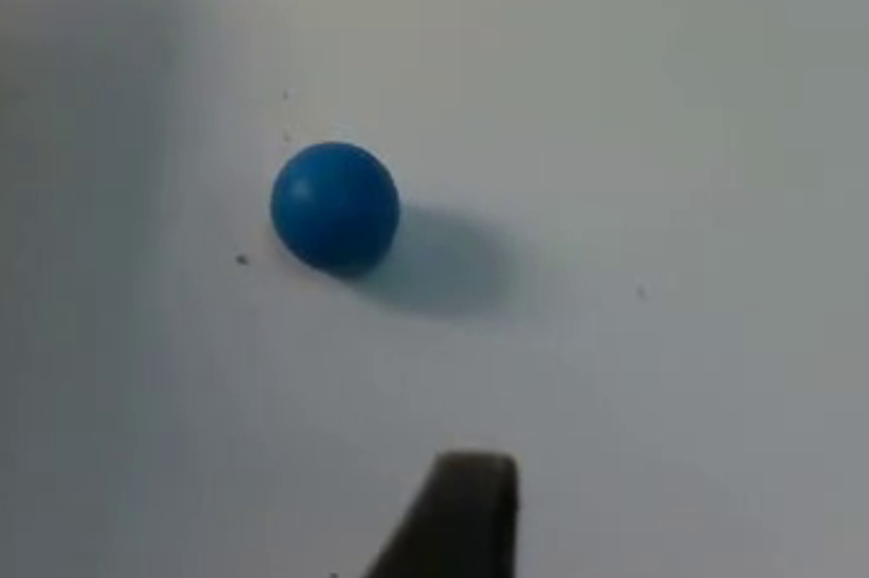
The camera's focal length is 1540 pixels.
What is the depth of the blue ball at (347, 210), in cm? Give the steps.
Physical span: about 4.3 cm
Opposite edges: (273, 186), (396, 226)
Apparent span = sqrt((396 - 273)^2 + (226 - 186)^2) = 129 px
Depth = focal length * physical span / apparent span = 1540 * 4.3 / 129 = 51.3 cm
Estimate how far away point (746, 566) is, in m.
0.482
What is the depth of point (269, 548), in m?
0.466
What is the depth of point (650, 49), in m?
0.621
